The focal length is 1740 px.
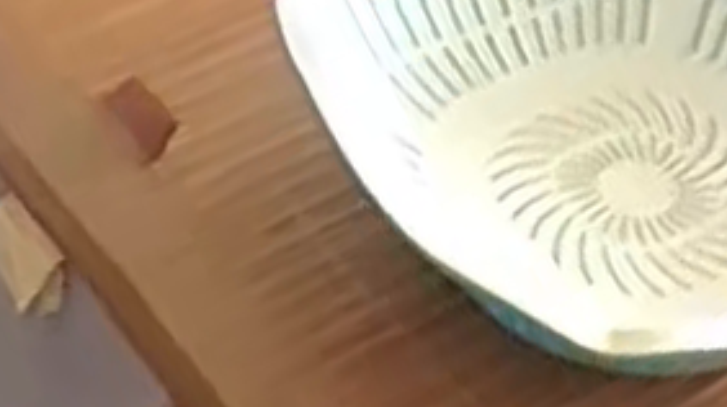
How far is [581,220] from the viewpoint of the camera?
71.0 centimetres

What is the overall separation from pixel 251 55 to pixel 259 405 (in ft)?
0.677

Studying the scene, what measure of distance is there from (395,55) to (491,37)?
0.052 meters

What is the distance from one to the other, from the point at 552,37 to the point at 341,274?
15.6 centimetres

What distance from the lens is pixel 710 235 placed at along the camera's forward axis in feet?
2.321

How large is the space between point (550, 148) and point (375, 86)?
85 millimetres

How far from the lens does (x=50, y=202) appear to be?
2.460ft

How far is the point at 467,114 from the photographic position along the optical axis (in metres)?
0.758

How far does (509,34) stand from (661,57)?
7.4 cm

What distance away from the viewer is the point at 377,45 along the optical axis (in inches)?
29.06

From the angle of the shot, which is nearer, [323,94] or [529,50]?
[323,94]

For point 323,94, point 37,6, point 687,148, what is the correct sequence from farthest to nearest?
point 37,6, point 687,148, point 323,94

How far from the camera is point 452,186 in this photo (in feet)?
2.351

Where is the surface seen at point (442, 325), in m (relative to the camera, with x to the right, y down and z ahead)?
(0.031, 0.048, 0.693)

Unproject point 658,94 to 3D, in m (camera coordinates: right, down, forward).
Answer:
(0.133, -0.049, 0.783)

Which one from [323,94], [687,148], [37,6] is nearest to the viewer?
[323,94]

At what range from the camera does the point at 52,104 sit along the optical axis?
31.22 inches

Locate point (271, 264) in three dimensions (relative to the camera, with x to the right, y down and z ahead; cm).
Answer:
(-3.7, 2.5, 71.6)

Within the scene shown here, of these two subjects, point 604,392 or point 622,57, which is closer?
point 604,392

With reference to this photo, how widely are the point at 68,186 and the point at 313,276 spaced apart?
0.120m

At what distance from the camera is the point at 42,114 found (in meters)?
0.788

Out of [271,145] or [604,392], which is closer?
[604,392]

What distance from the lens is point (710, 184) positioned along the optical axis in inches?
28.71
